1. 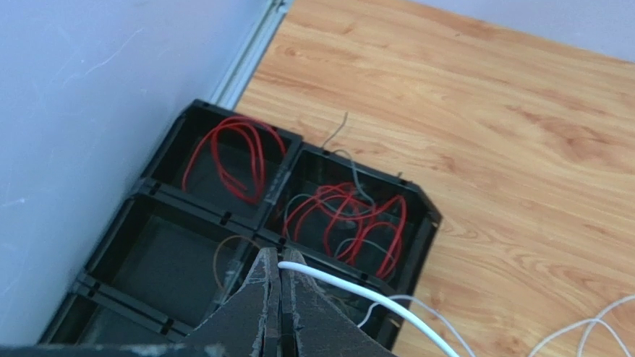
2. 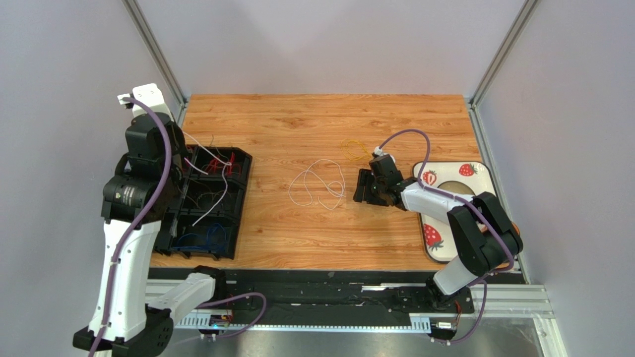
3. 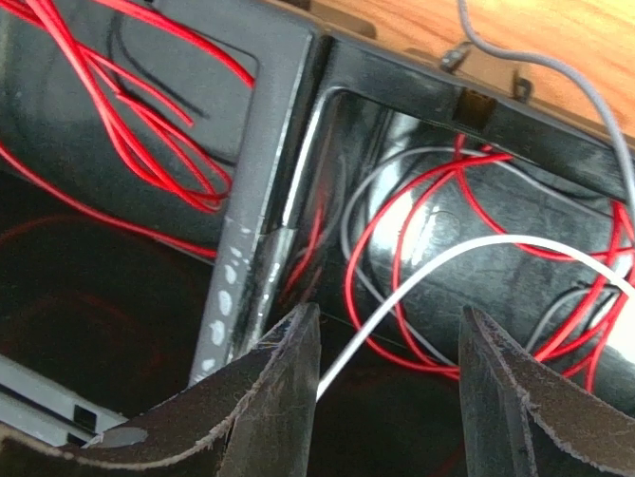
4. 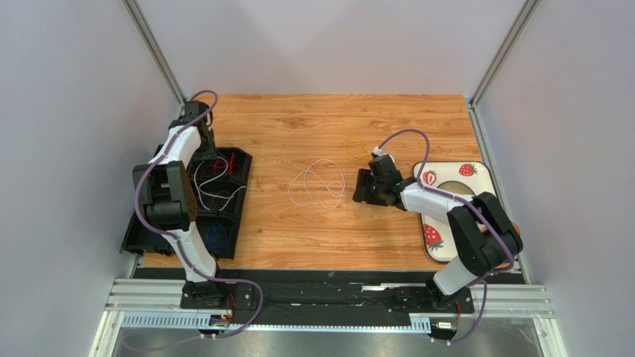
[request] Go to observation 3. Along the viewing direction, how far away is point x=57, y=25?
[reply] 0.131 meters
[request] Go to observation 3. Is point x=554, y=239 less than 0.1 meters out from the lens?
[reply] no
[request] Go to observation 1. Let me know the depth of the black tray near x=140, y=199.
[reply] 0.531 meters
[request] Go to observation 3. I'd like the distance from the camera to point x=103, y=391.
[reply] 0.170 meters
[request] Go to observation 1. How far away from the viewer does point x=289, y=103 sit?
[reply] 0.642 meters
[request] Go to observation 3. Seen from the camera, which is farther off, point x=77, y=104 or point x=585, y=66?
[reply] point x=77, y=104
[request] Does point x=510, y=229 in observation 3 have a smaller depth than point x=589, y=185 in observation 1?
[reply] yes
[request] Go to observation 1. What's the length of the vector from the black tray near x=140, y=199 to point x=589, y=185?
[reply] 0.540 meters
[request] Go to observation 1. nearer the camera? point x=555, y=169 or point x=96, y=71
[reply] point x=96, y=71
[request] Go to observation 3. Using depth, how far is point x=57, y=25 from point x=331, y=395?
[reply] 0.127 meters
